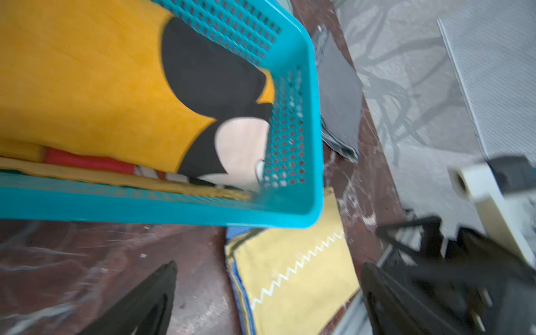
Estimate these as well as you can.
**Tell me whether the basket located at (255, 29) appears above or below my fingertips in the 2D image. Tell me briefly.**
The basket located at (255, 29) appears above the fingertips in the 2D image.

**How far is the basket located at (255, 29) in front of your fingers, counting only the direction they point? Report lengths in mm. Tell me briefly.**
Around 248 millimeters forward.

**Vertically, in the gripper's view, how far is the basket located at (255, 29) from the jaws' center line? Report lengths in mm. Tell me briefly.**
Nudge it 129 millimeters up.

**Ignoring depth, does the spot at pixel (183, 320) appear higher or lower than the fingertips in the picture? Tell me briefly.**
The spot at pixel (183, 320) is lower in the picture.

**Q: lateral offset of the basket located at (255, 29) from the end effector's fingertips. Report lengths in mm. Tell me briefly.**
Just about 15 millimeters left.

